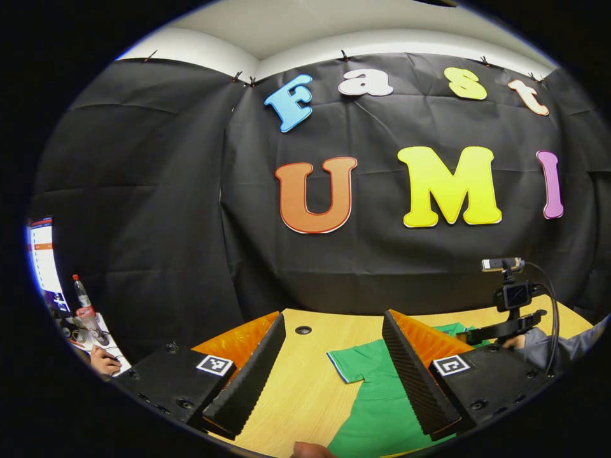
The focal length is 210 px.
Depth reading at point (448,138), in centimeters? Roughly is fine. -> ~52 cm
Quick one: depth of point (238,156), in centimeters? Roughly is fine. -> ~84 cm
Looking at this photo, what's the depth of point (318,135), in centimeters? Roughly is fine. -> ~75 cm
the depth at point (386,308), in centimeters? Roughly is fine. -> ~58 cm
